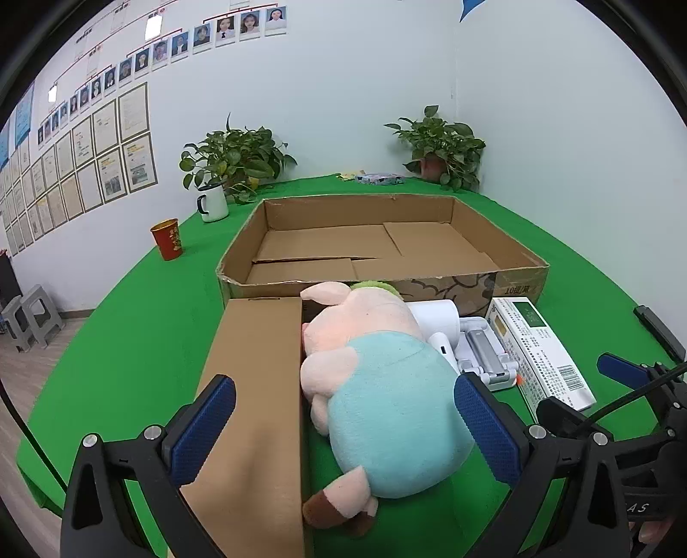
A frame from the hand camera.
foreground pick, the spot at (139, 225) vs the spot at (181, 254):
The spot at (181, 254)
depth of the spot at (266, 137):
41in
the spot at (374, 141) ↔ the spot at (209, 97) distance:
37in
